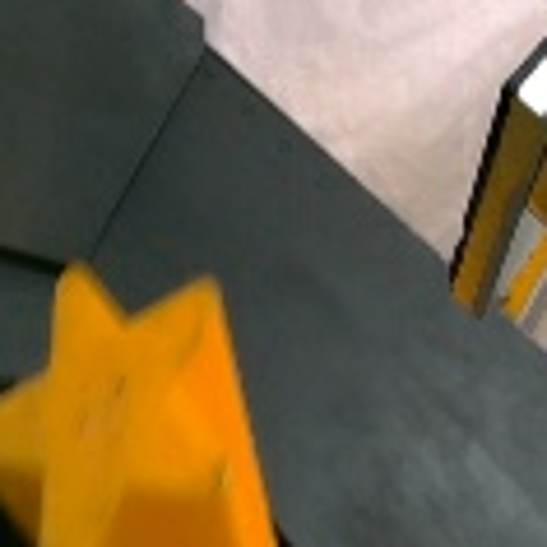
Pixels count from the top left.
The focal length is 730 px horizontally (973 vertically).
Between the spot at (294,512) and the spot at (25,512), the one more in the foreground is the spot at (25,512).
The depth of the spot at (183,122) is 591 mm.
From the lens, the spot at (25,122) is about 472 mm away.
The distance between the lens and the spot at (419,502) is 417 mm.
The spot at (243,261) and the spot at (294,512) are 149 mm apart.
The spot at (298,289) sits 500 mm from the camera.
